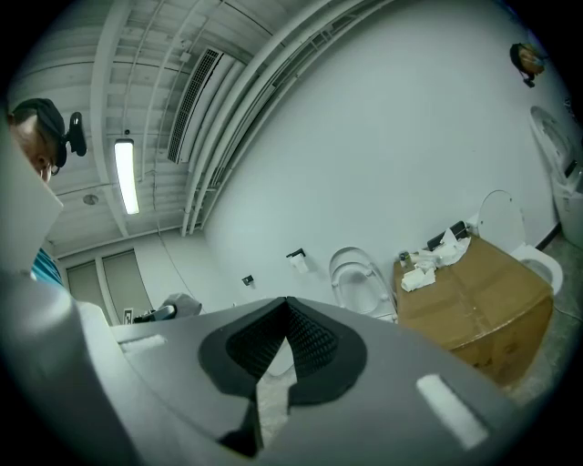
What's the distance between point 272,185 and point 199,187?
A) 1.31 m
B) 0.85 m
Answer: A
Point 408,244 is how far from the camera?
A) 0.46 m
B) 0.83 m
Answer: B
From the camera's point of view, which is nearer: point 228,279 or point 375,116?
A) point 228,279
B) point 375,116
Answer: B
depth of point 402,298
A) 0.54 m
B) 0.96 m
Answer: A
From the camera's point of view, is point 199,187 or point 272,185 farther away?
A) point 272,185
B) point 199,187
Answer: B
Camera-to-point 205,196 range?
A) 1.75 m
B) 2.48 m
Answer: B
